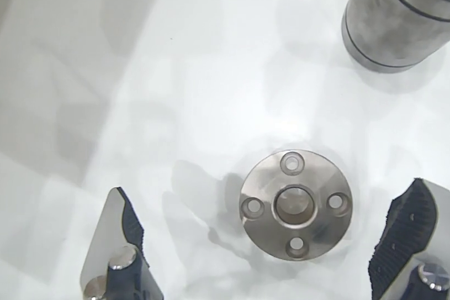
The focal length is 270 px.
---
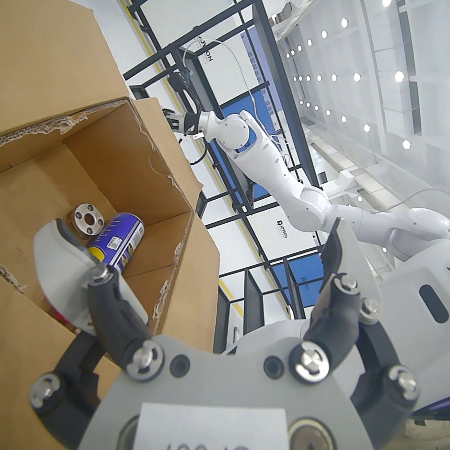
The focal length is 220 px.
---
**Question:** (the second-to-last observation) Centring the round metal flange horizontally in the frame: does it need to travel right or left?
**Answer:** left

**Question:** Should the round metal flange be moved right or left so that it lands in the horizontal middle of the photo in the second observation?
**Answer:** right

